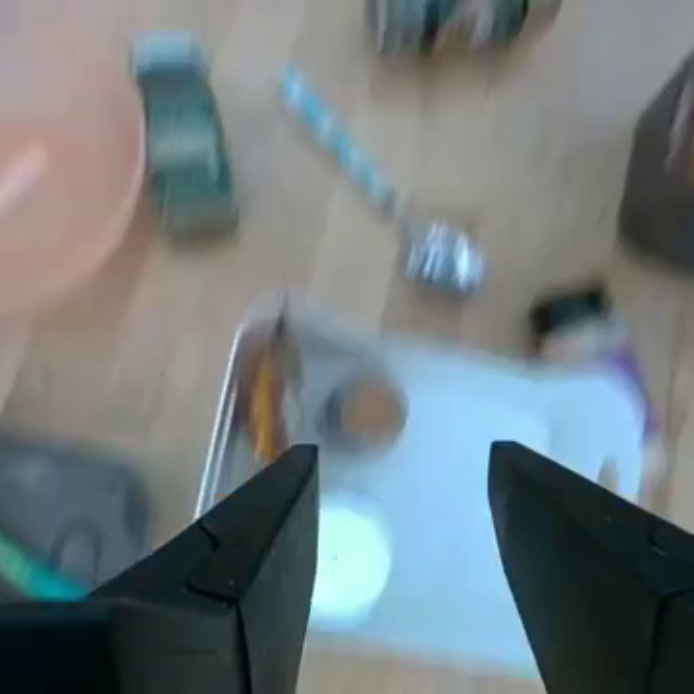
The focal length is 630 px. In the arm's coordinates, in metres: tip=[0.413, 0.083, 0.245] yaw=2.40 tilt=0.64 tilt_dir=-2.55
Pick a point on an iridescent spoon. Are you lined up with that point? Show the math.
Iridescent spoon: at (442, 257)
Where the gripper would land, going straight down: (288, 506)
Error right in the image ≈ 0.084 m
Error up in the image ≈ 0.139 m
Image right, in the arm's axes = (cos(yaw), sin(yaw)) = (cos(2.40), sin(2.40)) = (-0.737, 0.675)
Image up, in the arm's axes = (-sin(yaw), cos(yaw)) = (-0.675, -0.737)
Move = error right * image right + error up * image up = 0.084 * (-0.737, 0.675) + 0.139 * (-0.675, -0.737) = (-0.156, -0.046) m
Target = tip + move = (0.413, 0.083) + (-0.156, -0.046) = (0.257, 0.037) m
Length of the move = sqrt((-0.156)^2 + (-0.046)^2) = 0.163 m
Lined up (within 0.02 m)? 0.163 >= 0.02, so no
